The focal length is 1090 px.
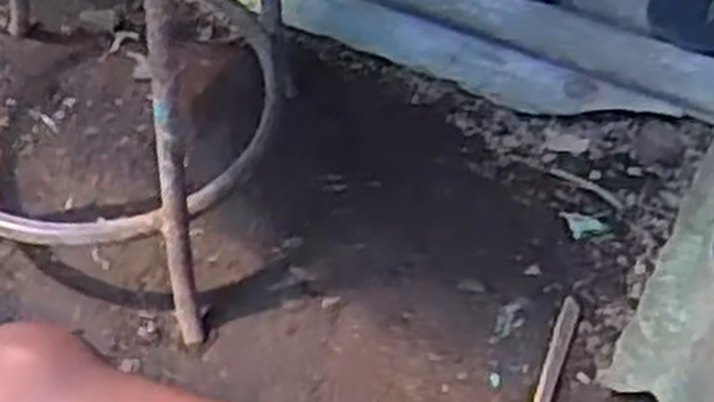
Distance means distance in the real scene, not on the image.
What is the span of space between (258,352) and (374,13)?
1.178ft

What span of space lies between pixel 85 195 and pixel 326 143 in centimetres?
21.0

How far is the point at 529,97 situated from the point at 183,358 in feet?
1.248

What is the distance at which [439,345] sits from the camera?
818 mm

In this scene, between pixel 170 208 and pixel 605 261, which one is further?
pixel 605 261

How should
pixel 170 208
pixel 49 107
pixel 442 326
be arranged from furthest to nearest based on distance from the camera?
pixel 49 107 > pixel 442 326 > pixel 170 208

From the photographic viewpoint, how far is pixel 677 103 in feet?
3.135

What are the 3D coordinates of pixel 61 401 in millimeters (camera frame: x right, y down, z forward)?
(-154, 105, 555)

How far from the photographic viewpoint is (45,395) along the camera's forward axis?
555mm

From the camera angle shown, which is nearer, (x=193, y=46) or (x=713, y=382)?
(x=713, y=382)

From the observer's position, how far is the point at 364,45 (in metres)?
0.993

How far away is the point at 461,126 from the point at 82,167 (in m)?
0.327

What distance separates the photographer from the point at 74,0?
101.9 centimetres

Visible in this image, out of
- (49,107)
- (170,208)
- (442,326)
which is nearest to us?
(170,208)

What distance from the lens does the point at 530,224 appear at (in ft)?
2.947

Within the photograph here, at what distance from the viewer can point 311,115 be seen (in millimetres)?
955

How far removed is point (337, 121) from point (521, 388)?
29.3 cm

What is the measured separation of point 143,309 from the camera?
31.66 inches

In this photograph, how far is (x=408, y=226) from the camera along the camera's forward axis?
0.890 meters

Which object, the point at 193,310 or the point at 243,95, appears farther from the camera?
the point at 243,95

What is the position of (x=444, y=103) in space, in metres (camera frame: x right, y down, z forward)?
(0.075, -0.086, 0.972)

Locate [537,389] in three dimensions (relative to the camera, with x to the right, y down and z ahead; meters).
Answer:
(0.125, 0.133, 0.788)

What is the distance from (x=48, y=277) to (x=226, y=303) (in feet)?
0.454
